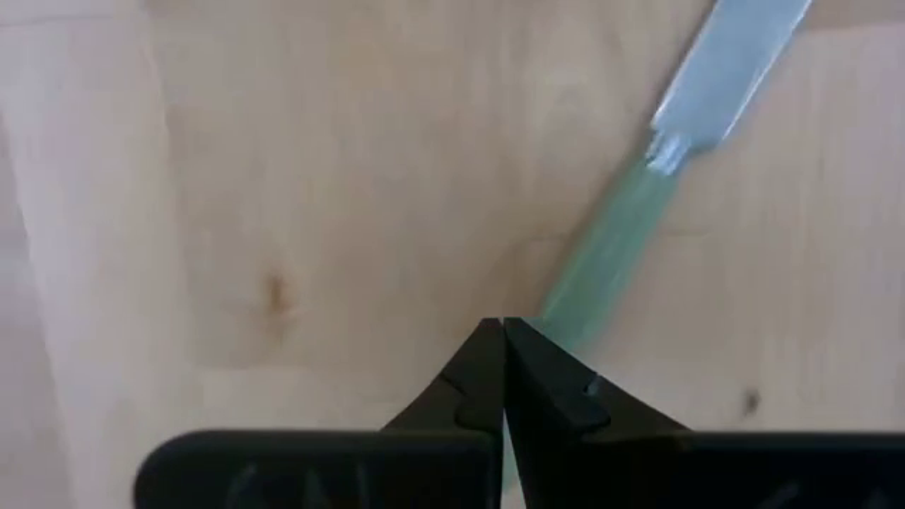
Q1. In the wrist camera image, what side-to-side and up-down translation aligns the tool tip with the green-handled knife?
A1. Right: 5.8 cm and up: 6.9 cm.

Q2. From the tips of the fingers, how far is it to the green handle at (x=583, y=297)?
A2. 2.5 cm.

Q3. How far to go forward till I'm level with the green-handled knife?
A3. 2.4 cm.

